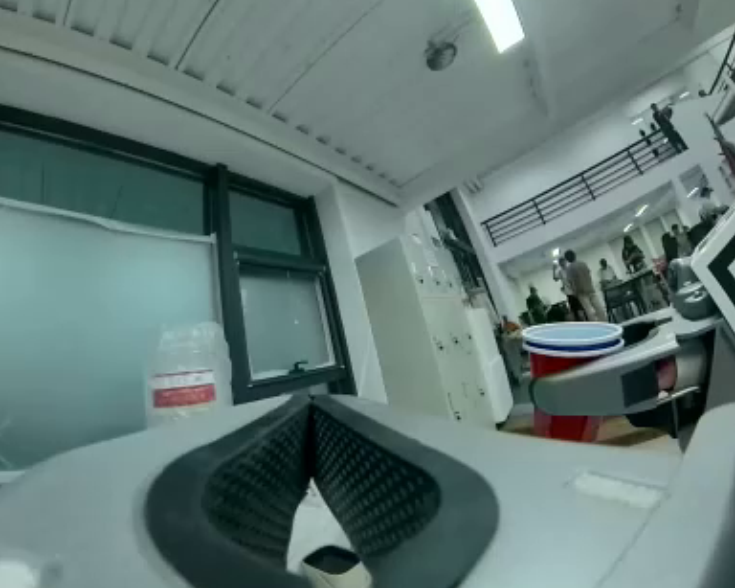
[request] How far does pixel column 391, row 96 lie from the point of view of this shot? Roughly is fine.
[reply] 6 feet
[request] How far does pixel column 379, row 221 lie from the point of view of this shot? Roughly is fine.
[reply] 9 feet
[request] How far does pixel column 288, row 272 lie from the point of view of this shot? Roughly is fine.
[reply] 7 feet
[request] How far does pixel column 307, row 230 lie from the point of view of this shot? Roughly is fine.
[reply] 8 feet
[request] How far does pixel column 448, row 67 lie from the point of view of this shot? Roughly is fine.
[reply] 6 feet
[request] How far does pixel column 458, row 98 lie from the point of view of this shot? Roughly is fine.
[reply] 7 feet
